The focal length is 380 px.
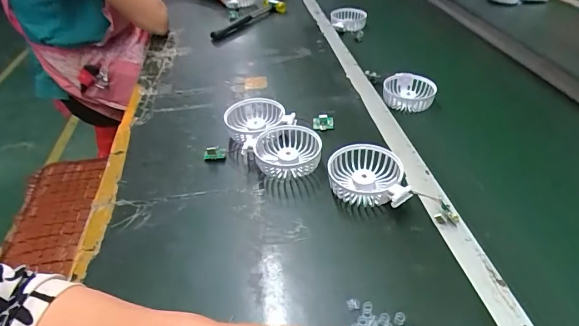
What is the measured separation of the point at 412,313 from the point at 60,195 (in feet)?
2.337

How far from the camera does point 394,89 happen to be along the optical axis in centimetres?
71.6

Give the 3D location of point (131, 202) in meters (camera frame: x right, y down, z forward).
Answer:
(-0.198, 0.050, 0.479)

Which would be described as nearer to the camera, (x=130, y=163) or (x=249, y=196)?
(x=249, y=196)

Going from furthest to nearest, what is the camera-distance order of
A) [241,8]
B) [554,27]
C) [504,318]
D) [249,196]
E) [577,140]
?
1. [554,27]
2. [241,8]
3. [577,140]
4. [249,196]
5. [504,318]

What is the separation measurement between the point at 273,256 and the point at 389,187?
15.1 centimetres

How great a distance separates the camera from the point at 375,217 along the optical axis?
445mm

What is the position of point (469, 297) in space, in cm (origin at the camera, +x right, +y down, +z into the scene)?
(17.1, 12.8, 36.3)

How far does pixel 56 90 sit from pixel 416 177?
925mm

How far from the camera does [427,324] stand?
339 millimetres

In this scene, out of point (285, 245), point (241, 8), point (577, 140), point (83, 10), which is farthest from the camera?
point (241, 8)

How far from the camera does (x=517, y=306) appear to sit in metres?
0.360

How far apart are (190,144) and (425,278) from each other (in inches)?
14.52

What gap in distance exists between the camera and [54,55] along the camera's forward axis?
0.928 meters

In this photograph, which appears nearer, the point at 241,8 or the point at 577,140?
the point at 577,140

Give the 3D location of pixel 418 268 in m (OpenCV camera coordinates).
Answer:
(0.130, 0.106, 0.386)

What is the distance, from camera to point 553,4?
1.222m

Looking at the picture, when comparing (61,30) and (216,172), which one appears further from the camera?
(61,30)

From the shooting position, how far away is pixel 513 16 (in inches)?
49.29

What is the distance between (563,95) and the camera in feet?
2.166

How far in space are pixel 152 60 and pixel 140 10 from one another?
0.449 ft

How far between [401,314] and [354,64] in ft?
1.861

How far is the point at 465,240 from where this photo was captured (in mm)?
421
